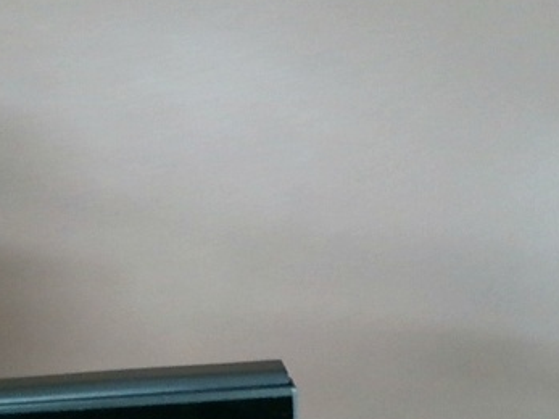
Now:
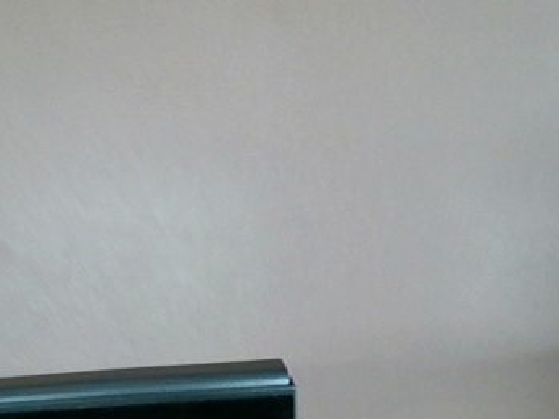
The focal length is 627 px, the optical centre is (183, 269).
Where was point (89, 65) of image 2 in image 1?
[444, 131]
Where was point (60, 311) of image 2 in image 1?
[366, 289]
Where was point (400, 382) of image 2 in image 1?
[525, 383]
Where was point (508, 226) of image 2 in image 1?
out of view
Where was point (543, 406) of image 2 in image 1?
out of view
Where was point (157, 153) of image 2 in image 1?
[457, 203]
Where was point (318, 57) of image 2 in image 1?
out of view
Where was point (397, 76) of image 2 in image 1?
out of view
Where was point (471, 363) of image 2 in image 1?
out of view
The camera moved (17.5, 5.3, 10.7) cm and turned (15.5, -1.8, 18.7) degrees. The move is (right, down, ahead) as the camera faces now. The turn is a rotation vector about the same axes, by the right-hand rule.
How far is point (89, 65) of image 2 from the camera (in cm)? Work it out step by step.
Match in image 1: (444, 131)
Lens distortion: small
Without the rotation = (444, 131) rotated by (-15.5, 1.8, -18.7) degrees = (427, 222)
Parallax in x = 427 - 89 = 338 px
Pixels from centre = 427 - 183 = 244 px
Depth = (focal length * move right - pixels from centre * move ahead) / parallax = (627 * 17.5 - 244 * 10.7) / 338 = (10972.5 - 2610.8) / 338 = 8361.7 / 338 = 24.7 cm
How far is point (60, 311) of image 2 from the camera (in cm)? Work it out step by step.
Match in image 1: (366, 289)
Lens distortion: small
Without the rotation = (366, 289) rotated by (-15.5, 1.8, -18.7) degrees = (419, 395)
Parallax in x = 419 - 60 = 359 px
Pixels from centre = 419 - 183 = 236 px
Depth = (focal length * move right - pixels from centre * move ahead) / parallax = (627 * 17.5 - 236 * 10.7) / 359 = (10972.5 - 2525.2) / 359 = 8447.3 / 359 = 23.5 cm
